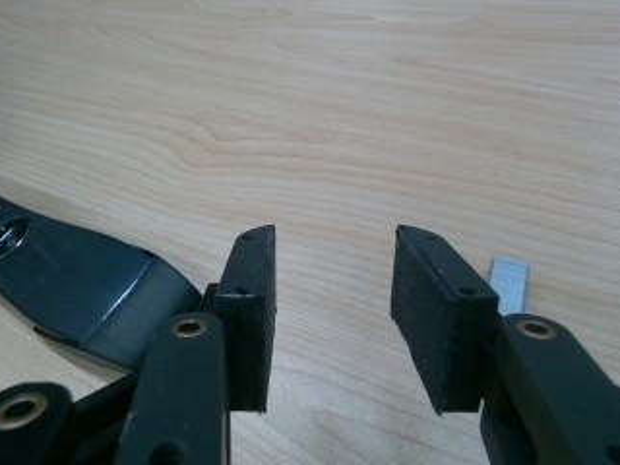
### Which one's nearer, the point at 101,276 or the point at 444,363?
The point at 444,363.

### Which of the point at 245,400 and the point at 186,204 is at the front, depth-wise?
The point at 245,400.

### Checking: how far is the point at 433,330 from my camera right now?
Approx. 3.0 inches.

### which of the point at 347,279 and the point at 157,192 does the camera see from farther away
The point at 157,192.

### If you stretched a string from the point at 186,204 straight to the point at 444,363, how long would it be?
Approx. 6.9 inches.

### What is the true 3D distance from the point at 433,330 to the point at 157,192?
Approx. 7.5 inches.

